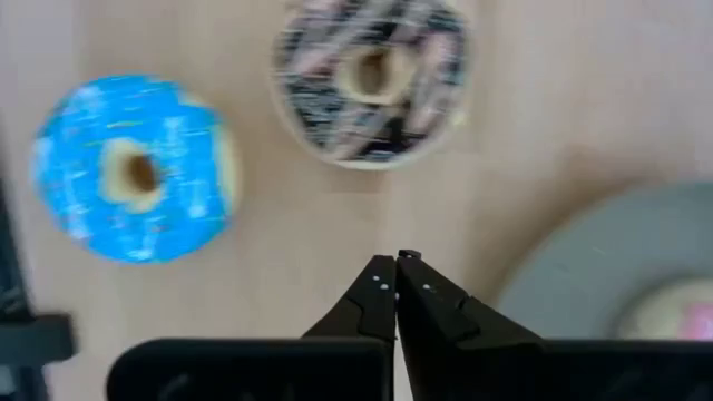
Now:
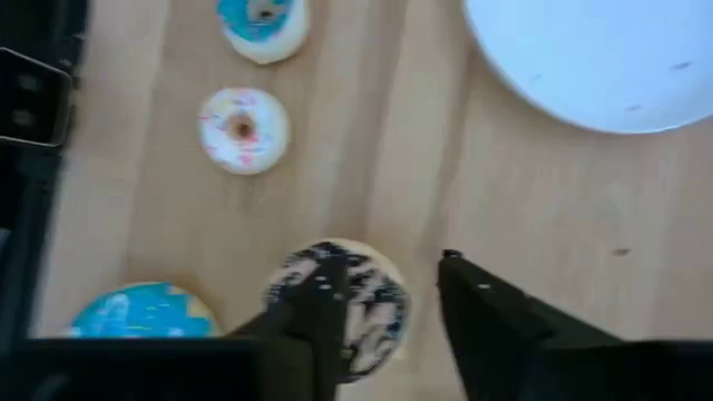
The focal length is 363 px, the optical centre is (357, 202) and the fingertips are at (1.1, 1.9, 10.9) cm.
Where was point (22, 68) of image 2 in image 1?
out of view
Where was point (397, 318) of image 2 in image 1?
[457, 53]
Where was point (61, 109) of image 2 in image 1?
out of view
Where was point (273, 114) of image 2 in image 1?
out of view
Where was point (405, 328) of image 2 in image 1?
[467, 75]
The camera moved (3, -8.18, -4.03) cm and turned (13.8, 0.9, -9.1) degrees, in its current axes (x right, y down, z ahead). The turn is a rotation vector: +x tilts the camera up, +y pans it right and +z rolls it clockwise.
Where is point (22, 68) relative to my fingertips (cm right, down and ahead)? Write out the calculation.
Same point in image 1: out of view, so can't triangulate
Depth by eye ~ 17.8 cm
Right of the camera ~ -16.6 cm
Down from the camera ~ -6.7 cm
From the fingertips = (right, down, depth) - fingertips = (-16.6, -6.7, 17.8) - (1.1, 1.9, 10.9) = (-17.7, -8.6, 6.9) cm
Between the fingers? no
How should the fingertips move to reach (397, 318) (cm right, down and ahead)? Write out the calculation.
Same point in image 1: (457, 53)
Lens distortion: small
With the camera's turn undone = (457, 53) rotated by (-13.8, -0.9, 9.1) degrees = (459, 163)
Parallax in y = 163 - 318 = -155 px
Pixels from centre = 163 - 202 = -39 px
Depth = (focal length * move down - pixels from centre * move ahead) / parallax = (363 * (-8.18) - (-39) * (-4.03)) / (-155) = (-2969.34 - 157.17) / (-155) = -3126.51 / (-155) = 20.2 cm
Right of the camera = (x - centre x) * depth / focal length = (397 - 357) * 20.2 / 363 = 2.2 cm
Down from the camera = (y - centre y) * depth / focal length = (318 - 202) * 20.2 / 363 = 6.5 cm
From the fingertips = (right, down, depth) - fingertips = (2.2, 6.5, 20.2) - (1.1, 1.9, 10.9) = (1.1, 4.6, 9.3) cm
Between the fingers? no
